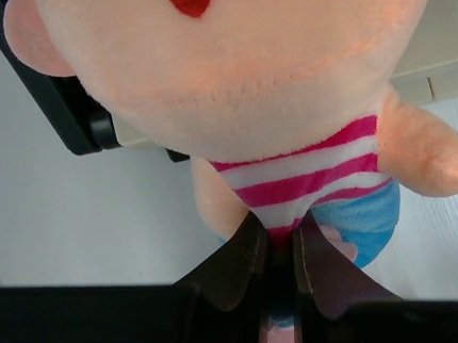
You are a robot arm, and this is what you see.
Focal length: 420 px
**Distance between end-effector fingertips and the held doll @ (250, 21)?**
About 8.5 centimetres.

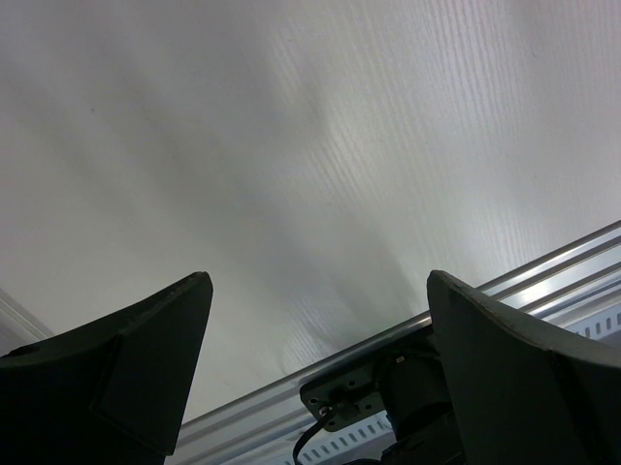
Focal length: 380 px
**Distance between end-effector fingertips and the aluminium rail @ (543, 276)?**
About 27.8 centimetres.

